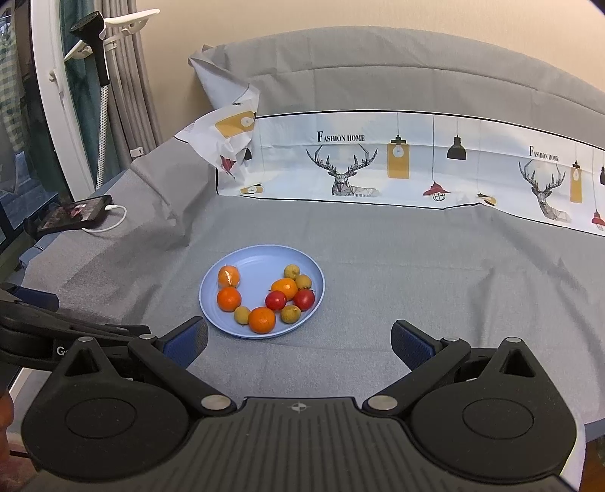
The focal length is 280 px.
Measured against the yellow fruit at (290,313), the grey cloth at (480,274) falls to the right in the image.
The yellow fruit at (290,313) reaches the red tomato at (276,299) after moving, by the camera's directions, 0.8 in to the left, 0.7 in up and 0.2 in forward.
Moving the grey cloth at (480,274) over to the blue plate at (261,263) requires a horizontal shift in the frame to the left.
